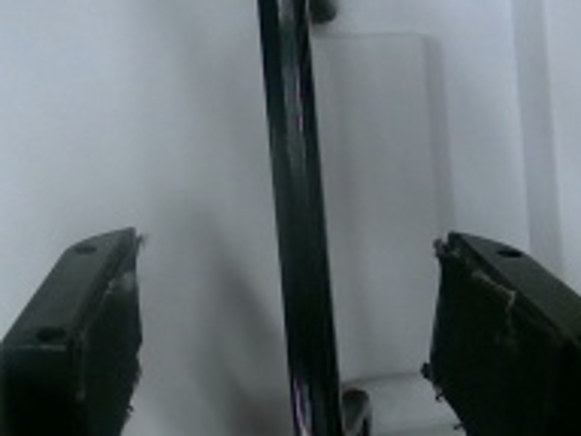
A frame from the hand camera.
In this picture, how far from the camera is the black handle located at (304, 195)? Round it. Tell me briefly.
The black handle located at (304, 195) sits about 11cm away.
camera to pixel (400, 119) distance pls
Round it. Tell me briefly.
Close to 16cm.
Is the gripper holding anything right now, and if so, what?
No, nothing
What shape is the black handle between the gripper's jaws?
A long, thin bar
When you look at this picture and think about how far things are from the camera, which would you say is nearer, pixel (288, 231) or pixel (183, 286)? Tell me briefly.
That's pixel (288, 231).
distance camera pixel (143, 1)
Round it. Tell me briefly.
Its depth is about 14cm.
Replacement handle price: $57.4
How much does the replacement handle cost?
$57.4
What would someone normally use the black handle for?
Pulling something open
